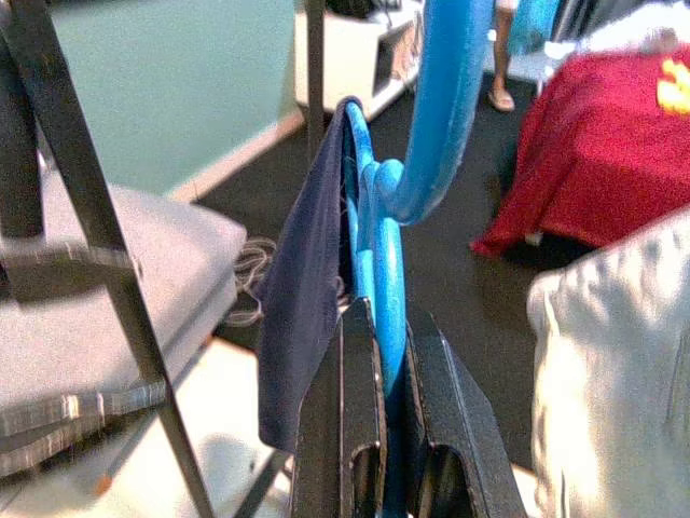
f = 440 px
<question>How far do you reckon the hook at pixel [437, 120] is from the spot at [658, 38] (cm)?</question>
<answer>170.6</answer>
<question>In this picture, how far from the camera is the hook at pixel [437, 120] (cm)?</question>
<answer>5.8</answer>
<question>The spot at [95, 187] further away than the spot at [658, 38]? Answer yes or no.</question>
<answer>no</answer>
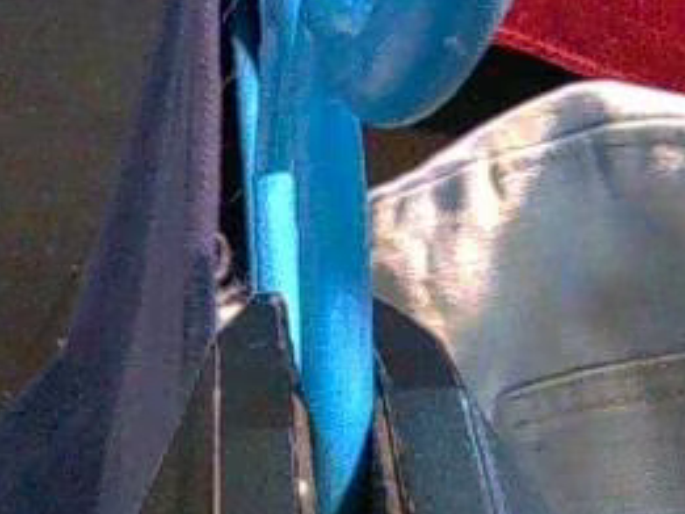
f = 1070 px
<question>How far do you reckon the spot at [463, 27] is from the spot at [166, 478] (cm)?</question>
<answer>3.7</answer>
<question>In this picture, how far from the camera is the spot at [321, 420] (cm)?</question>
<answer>8.0</answer>
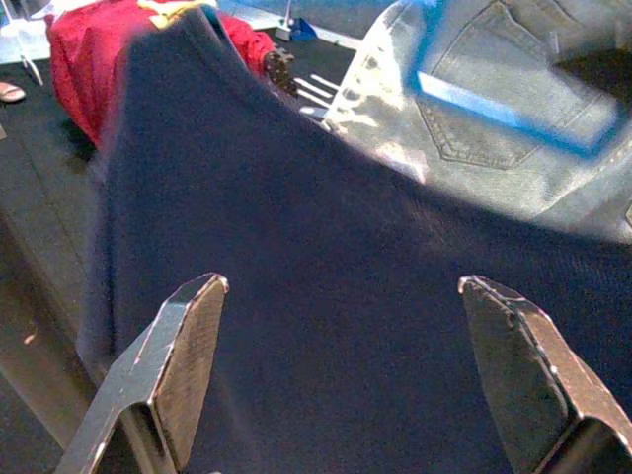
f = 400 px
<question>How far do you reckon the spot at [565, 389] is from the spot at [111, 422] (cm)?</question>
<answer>7.5</answer>
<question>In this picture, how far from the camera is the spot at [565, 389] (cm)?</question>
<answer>6.8</answer>
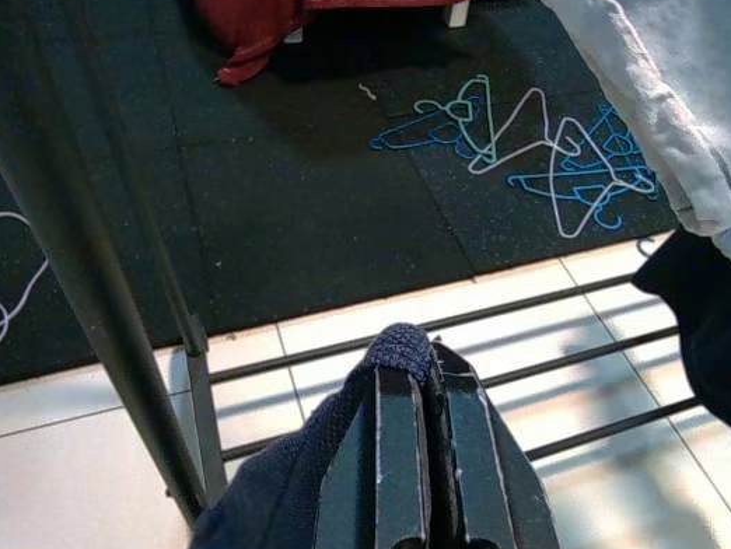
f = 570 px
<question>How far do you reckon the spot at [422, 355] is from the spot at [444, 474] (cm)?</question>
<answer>2.5</answer>
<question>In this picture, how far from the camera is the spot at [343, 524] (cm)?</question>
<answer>6.5</answer>
